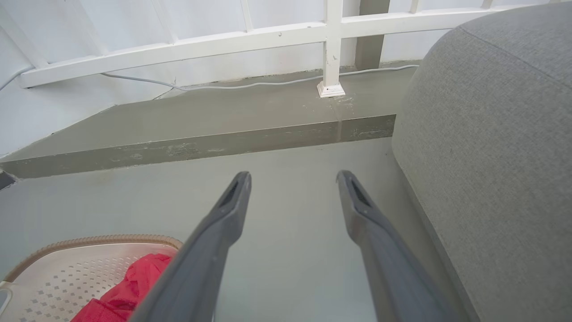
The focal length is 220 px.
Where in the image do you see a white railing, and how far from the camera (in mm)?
[330,48], 552 mm

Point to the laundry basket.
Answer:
[67,268]

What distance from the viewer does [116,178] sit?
598mm

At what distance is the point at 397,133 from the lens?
38.8 cm

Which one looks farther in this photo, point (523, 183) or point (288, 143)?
point (288, 143)

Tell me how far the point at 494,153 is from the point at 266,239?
35.9cm

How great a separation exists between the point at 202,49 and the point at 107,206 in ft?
1.490

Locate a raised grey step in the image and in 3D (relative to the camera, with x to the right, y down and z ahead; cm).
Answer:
(200, 133), at (-21.9, -7.0, 57.1)

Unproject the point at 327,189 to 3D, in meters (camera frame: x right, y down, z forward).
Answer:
(0.095, 0.064, 0.489)

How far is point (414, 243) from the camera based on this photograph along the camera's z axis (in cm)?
37.9

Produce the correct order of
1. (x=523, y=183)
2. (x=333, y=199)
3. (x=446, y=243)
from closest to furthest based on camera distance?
(x=523, y=183) < (x=446, y=243) < (x=333, y=199)

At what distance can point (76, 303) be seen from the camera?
1.018 feet

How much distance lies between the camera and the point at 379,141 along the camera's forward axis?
1.893 feet

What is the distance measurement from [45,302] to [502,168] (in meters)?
0.565

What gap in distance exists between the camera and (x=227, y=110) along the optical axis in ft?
2.100

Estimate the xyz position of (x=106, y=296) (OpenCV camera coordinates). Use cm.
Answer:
(-25.2, 19.2, 29.8)

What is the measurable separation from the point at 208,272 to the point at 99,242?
1.155 feet

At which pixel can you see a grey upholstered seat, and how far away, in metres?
(491, 133), 0.198 metres

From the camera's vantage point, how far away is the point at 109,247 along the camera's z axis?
313 mm

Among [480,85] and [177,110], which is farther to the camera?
[177,110]

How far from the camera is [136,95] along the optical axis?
0.776m
